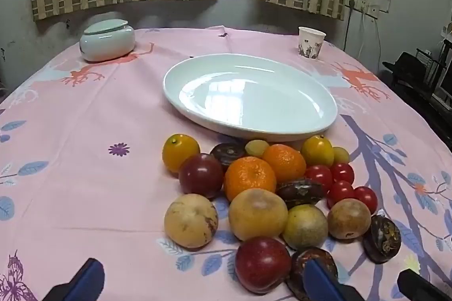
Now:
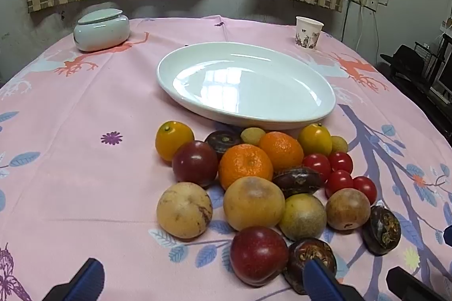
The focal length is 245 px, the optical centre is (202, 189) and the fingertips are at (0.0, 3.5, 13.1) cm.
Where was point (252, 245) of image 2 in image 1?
[256, 254]
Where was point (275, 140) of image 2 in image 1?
[279, 152]
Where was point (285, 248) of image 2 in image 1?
[288, 257]
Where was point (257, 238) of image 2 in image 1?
[261, 248]
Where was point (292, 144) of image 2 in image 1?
[295, 156]
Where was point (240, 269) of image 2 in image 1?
[244, 278]
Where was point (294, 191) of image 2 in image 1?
[297, 202]
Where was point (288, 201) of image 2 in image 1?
[291, 211]
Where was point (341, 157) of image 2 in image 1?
[342, 168]
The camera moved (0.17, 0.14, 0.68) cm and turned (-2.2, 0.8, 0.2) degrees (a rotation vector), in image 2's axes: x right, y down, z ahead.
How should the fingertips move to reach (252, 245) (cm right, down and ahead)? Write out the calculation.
Match in image 1: (256, 254)
Lens distortion: small
Corrected for the turn = (256, 254) rotated by (2.2, -0.8, -0.2) degrees = (252, 244)
Shift in y = 244 - 245 = -1 px, too small to triangulate
Depth by eye ≈ 14.4 cm
Right of the camera = (x - centre x) × depth / focal length = (252 - 202) × 14.4 / 245 = 2.9 cm
Down from the camera = (y - centre y) × depth / focal length = (245 - 189) × 14.4 / 245 = 3.3 cm
Offset = (right, down, depth) - fingertips = (2.9, 3.3, 14.4) - (0.0, 3.5, 13.1) = (2.9, -0.2, 1.3) cm
Would the fingertips close on that exact spot? maybe
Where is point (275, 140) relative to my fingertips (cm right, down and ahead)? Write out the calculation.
Match in image 1: (279, 152)
Lens distortion: small
Corrected for the turn = (279, 152) rotated by (2.2, -0.8, -0.2) degrees = (276, 142)
Shift in y = 142 - 140 = 2 px, too small to triangulate
Depth by eye ≈ 21.2 cm
Right of the camera ≈ 6.6 cm
Down from the camera ≈ -4.5 cm
Offset = (right, down, depth) - fingertips = (6.6, -4.5, 21.2) - (0.0, 3.5, 13.1) = (6.6, -8.0, 8.1) cm
Would the fingertips close on that exact spot? no
